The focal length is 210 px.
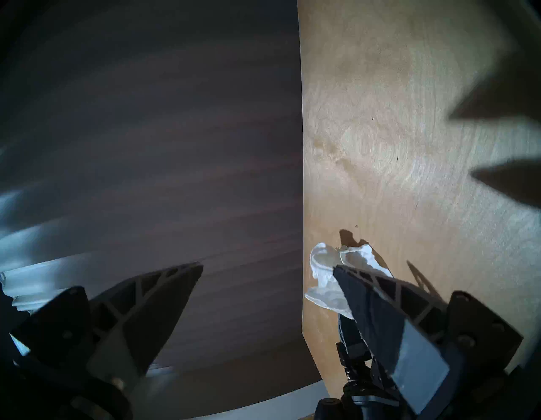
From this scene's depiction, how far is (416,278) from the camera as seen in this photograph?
0.209 m

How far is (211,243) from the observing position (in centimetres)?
112.1

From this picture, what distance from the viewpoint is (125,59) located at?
22.90 inches

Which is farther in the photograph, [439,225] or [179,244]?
[179,244]

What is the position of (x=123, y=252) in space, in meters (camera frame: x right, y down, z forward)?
(-0.756, 0.236, 1.003)

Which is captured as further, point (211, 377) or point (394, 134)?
point (211, 377)

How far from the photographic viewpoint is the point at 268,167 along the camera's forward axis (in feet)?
3.225

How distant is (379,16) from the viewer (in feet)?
0.507

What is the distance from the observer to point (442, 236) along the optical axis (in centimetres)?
16.8

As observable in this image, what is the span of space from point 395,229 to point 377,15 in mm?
226

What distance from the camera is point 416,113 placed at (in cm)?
16.3

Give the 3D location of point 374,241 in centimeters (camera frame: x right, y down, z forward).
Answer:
(14.6, 4.6, 27.0)

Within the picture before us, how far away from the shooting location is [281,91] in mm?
810

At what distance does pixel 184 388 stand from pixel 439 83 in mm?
2628

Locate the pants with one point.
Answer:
(325,273)

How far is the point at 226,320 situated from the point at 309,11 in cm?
177.6

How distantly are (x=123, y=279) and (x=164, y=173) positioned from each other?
0.722m

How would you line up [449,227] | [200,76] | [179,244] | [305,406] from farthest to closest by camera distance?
[305,406] > [179,244] > [200,76] > [449,227]
